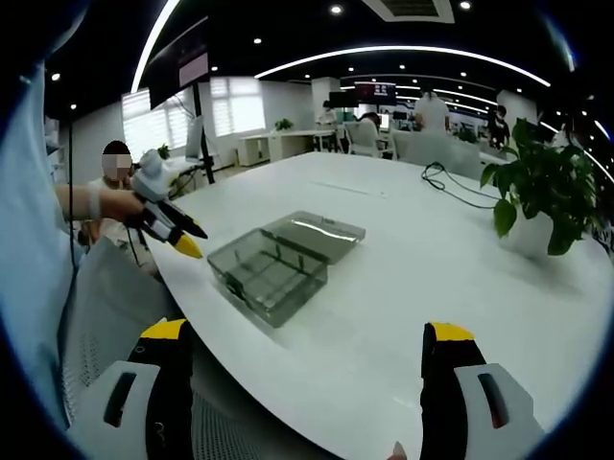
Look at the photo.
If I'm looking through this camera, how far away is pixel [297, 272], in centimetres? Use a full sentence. The camera sees pixel [297, 272] at a depth of 32.3 cm.
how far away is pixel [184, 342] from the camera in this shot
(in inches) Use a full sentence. The estimated depth of pixel [184, 342] from the camera is 3.0 in.
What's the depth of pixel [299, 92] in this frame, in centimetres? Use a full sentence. Pixel [299, 92] lies at roughly 534.2 cm from the camera.
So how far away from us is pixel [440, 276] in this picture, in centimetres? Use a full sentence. Seen from the camera, pixel [440, 276] lies at a depth of 28.1 cm.
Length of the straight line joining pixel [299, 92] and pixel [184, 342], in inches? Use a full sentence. Measured in 3D, the distance from pixel [299, 92] to pixel [184, 342] is 275.3 in.
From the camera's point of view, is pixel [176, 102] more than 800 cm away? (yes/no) No
